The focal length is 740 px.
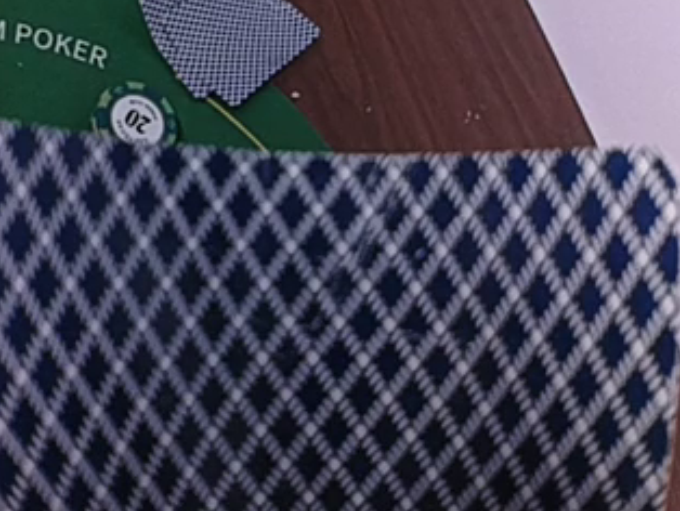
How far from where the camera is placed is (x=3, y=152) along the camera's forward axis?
0.045 metres

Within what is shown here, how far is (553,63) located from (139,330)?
1.948 ft

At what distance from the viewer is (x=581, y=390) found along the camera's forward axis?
55 millimetres

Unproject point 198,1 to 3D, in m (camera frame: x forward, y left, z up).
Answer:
(0.368, 0.076, 0.134)

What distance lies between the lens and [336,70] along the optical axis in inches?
16.91

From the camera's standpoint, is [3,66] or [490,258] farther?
[3,66]

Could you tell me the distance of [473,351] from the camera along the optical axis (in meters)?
0.056

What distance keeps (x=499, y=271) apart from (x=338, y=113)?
14.82 inches

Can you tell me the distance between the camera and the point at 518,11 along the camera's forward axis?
573 millimetres

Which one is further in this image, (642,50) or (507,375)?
(642,50)

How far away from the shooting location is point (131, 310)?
0.050m

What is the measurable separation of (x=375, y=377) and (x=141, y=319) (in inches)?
0.72

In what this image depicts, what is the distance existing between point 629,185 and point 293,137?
35.0 cm

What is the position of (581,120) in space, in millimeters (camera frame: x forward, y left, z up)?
(593, -206, 111)

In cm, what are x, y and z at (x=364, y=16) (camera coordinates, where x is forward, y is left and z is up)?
(45.7, -1.6, 15.4)

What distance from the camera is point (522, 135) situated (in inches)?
20.92

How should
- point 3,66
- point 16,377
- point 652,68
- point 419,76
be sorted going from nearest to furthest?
point 16,377, point 3,66, point 419,76, point 652,68

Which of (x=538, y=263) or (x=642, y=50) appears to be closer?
(x=538, y=263)

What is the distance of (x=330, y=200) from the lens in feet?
0.185

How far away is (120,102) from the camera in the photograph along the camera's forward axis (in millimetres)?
322

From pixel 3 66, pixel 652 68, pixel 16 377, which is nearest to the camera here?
pixel 16 377

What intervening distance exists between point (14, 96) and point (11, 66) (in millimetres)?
15
